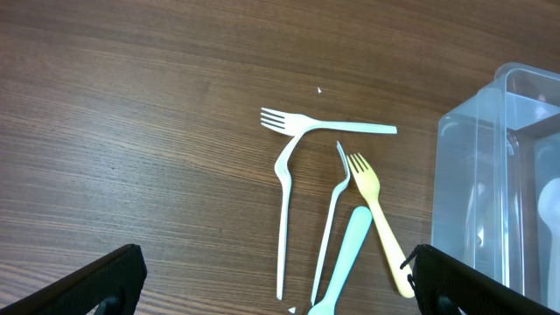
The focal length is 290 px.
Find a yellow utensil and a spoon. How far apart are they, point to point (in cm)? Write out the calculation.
Yellow utensil: at (362, 171), depth ≈ 32.0 cm
Spoon: at (360, 219), depth ≈ 30.5 cm
Gap in the image plane ≈ 5.1 cm
Depth gap = 32.0 - 30.5 = 1.5 cm
Distance = √(gap in the image plane² + depth gap²) = √(5.1² + 1.5²) = 5.3 cm
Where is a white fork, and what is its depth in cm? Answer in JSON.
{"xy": [289, 123], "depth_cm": 32.5}
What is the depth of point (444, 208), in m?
0.32
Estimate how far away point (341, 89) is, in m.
0.35
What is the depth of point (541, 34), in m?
0.42
